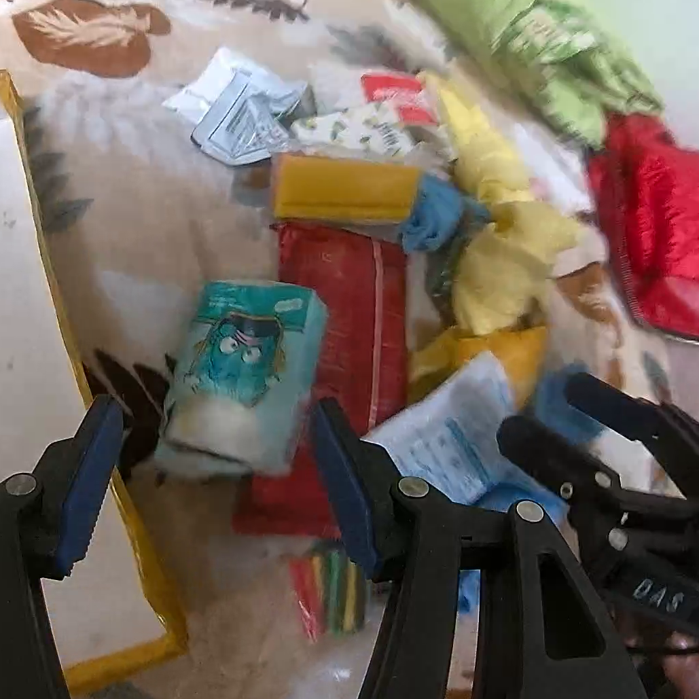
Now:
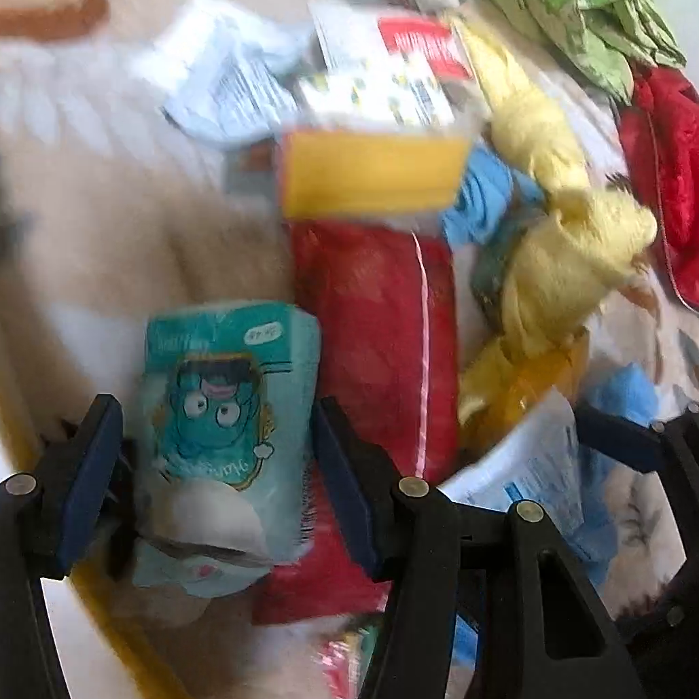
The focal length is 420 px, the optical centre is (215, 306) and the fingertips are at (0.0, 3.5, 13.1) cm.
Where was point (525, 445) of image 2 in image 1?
[461, 393]
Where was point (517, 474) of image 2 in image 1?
[455, 413]
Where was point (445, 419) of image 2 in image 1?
[395, 375]
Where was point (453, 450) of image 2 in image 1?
[403, 399]
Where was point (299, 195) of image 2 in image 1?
[287, 204]
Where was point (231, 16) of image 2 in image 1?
[246, 67]
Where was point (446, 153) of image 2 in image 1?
[402, 178]
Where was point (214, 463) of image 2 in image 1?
[234, 386]
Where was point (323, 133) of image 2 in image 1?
[308, 158]
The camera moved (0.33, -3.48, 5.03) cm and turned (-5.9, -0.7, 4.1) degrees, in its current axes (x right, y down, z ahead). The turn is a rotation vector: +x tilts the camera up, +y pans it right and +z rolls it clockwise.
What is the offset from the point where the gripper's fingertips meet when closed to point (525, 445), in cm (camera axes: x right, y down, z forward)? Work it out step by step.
In image 1: (461, 393)
Lens distortion: too large to triangulate
Estimated depth ~ 11.5 cm
Right of the camera ~ 11.2 cm
Down from the camera ~ 5.1 cm
Offset = (right, down, depth) - fingertips = (11.2, 5.1, 11.5) - (0.0, 3.5, 13.1) = (11.2, 1.6, -1.6) cm
Between the fingers? no
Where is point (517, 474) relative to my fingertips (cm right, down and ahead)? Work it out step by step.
In image 1: (455, 413)
Lens distortion: too large to triangulate
Estimated depth ~ 11.2 cm
Right of the camera ~ 10.8 cm
Down from the camera ~ 6.0 cm
Offset = (right, down, depth) - fingertips = (10.8, 6.0, 11.2) - (0.0, 3.5, 13.1) = (10.8, 2.5, -1.9) cm
Between the fingers? no
